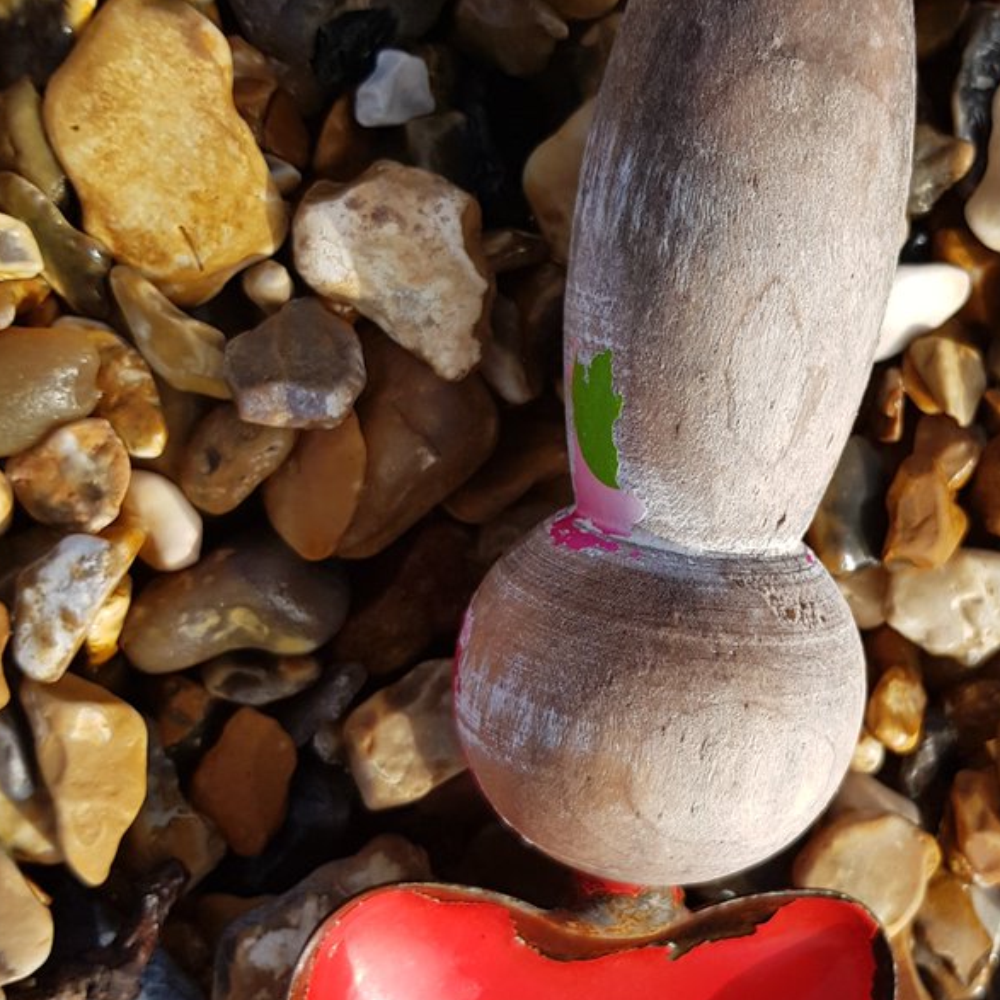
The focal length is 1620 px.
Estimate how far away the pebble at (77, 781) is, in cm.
16.1
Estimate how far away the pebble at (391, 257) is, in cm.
16.4
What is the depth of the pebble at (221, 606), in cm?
16.9
